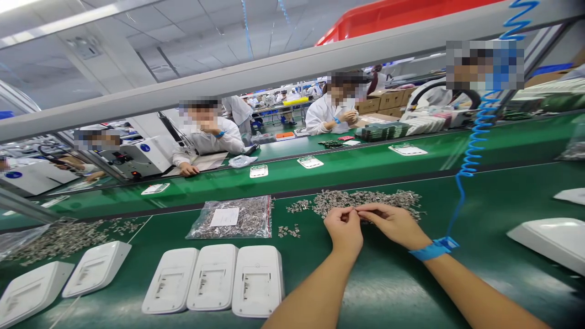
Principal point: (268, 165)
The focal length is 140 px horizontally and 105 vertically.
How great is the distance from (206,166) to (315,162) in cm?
69.0

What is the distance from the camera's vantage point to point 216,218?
452 millimetres

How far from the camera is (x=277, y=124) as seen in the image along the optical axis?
4694 mm

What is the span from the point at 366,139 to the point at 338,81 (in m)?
0.514

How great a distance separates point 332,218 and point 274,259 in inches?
6.63

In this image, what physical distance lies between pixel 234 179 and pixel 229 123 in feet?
1.982

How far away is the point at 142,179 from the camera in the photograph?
982 millimetres

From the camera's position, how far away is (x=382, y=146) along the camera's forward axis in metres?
1.097

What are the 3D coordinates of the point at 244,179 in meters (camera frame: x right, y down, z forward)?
(-0.207, 0.165, 1.263)

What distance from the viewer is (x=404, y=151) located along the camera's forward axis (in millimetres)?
660

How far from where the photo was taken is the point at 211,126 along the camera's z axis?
937 mm

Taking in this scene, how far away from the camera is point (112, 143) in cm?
111.9

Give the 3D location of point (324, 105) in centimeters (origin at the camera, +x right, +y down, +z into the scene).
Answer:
(40.8, -57.1, 103.5)

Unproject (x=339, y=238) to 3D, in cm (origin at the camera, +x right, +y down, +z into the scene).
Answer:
(14.4, 19.6, 28.9)

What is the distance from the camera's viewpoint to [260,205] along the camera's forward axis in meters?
0.488

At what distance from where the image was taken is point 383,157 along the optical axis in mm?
1148
